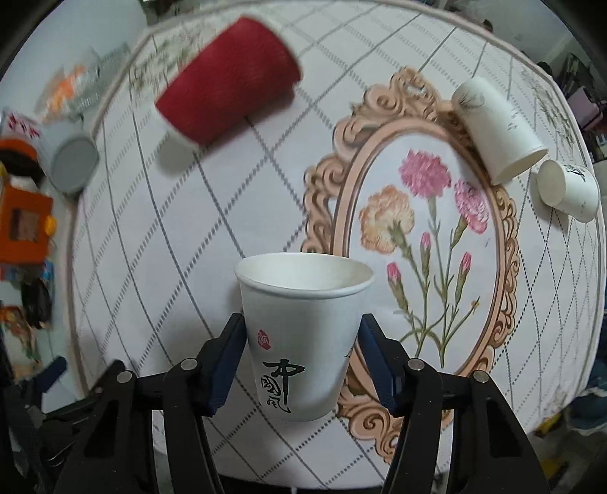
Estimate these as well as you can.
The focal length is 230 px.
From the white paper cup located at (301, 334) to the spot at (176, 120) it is 16.6cm.
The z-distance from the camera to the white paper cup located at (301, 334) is 8.9cm.
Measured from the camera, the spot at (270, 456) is 16.9cm away.
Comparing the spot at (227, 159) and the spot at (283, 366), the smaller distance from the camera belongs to the spot at (283, 366).
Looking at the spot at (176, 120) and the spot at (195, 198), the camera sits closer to the spot at (176, 120).
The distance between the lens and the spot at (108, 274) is 19.1cm.
